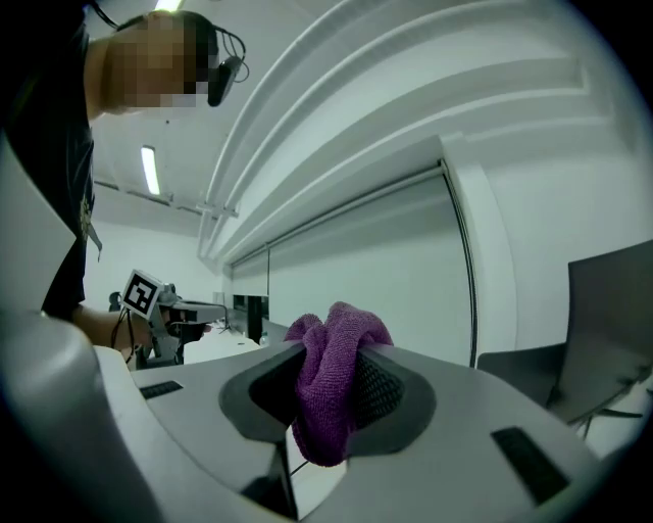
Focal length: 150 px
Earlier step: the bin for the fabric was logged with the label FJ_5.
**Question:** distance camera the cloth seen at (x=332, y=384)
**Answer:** Approximately 7.2 cm.

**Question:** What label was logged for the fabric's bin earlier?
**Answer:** It was FJ_5.

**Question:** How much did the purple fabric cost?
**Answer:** The photo can't tell me what the purple fabric cost.

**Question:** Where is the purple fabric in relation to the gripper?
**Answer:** The purple fabric is held between the gripper's two dark jaws.

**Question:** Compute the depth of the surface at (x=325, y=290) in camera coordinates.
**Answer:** Roughly 106.2 cm.

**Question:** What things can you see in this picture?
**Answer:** I can see a gripper, a piece of fabric, a person with gear on their head, a black-and-white square marker, a window blind and a dark monitor-like screen.

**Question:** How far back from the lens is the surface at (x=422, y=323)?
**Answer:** The surface at (x=422, y=323) sits about 62.5 cm away.

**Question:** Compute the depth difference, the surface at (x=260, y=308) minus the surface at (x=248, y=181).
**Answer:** Roughly 98.4 cm farther from the camera.

